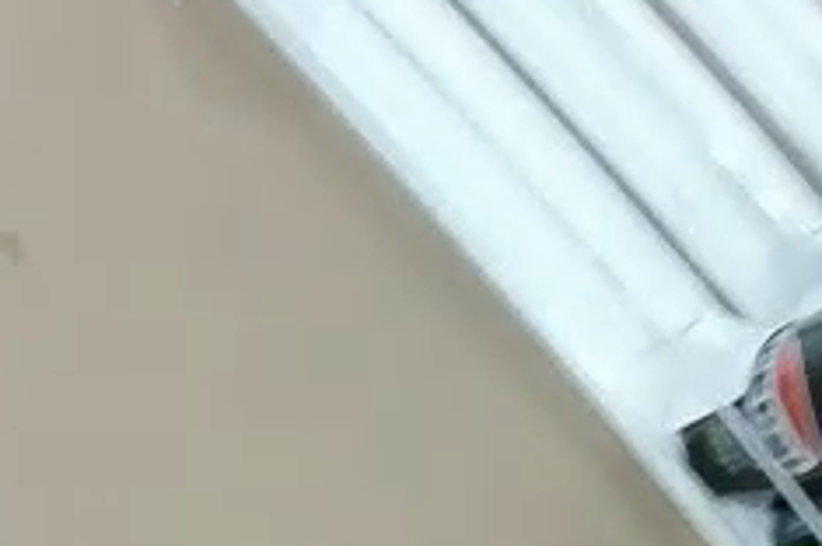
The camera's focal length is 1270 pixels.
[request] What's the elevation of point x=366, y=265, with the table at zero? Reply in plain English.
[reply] Measured up from the table, point x=366, y=265 is at 0.0 cm.
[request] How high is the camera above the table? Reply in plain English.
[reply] The camera is 44.0 cm above the table.
